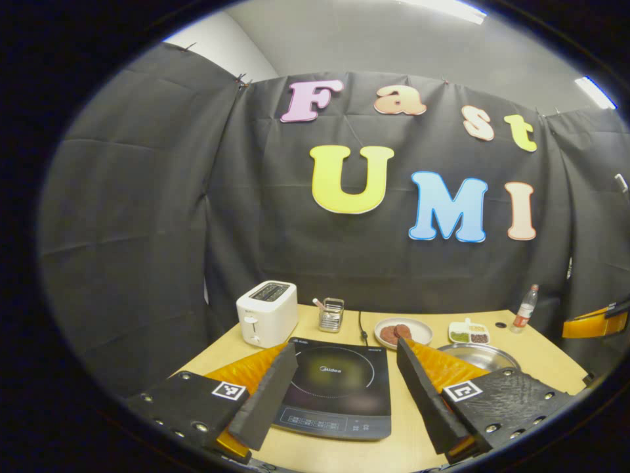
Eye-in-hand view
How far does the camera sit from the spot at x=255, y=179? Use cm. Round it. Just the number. 90
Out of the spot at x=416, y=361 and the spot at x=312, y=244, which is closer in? spot at x=416, y=361
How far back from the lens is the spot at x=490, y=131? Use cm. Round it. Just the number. 62
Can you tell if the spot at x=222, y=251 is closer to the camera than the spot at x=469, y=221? no
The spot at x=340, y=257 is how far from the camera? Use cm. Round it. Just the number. 85
